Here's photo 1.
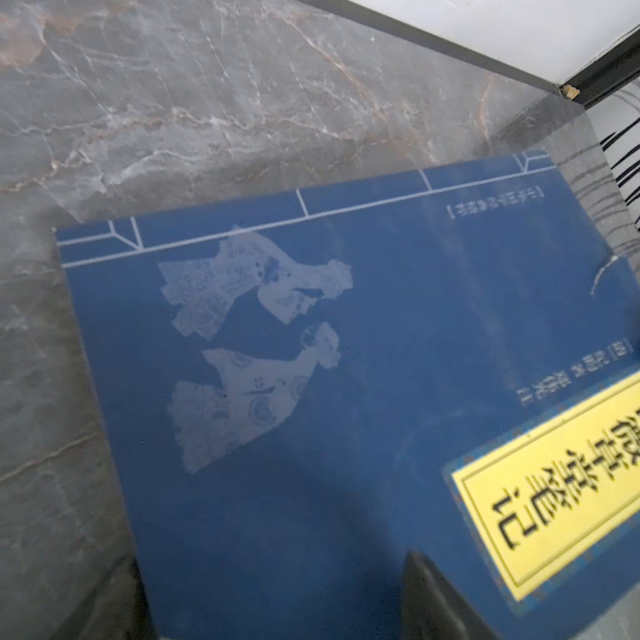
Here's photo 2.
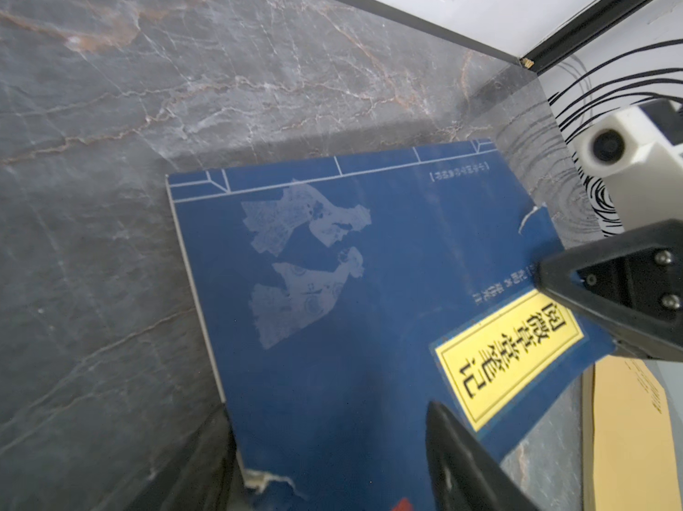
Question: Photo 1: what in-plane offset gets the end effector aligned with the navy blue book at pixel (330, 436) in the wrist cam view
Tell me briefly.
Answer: Shift 1.4 centimeters right and 1.6 centimeters up.

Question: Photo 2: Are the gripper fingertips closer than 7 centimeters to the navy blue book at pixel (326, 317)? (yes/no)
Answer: Yes.

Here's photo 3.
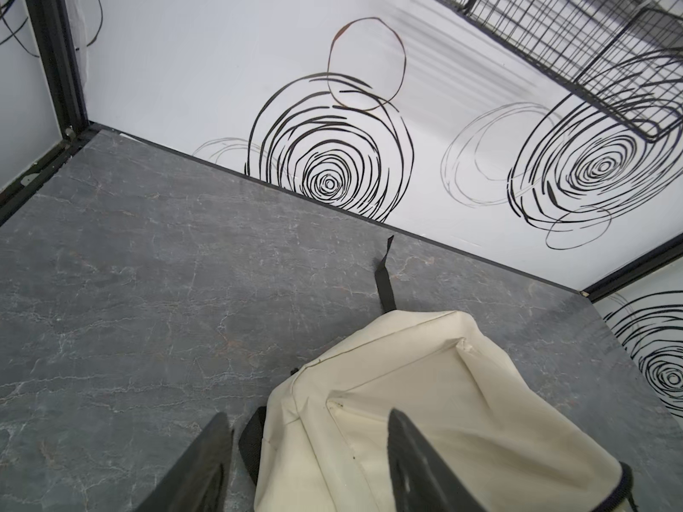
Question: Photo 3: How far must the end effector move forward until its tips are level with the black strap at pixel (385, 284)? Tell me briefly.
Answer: Roughly 34.2 centimeters.

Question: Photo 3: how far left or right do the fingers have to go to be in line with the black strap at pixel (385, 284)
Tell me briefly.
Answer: 12.3 centimeters right, more or less.

